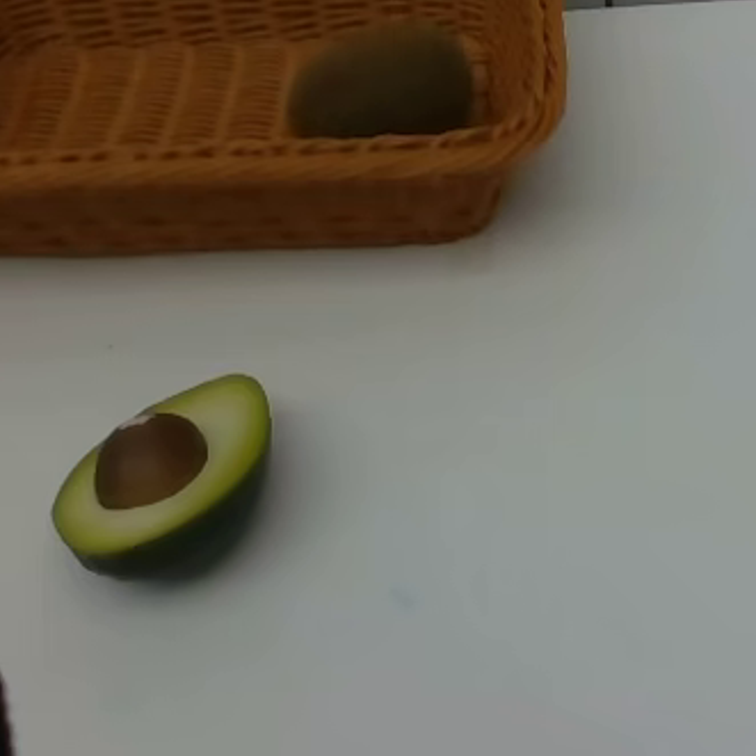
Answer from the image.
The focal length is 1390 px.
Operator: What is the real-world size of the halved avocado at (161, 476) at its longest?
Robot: About 3.0 inches.
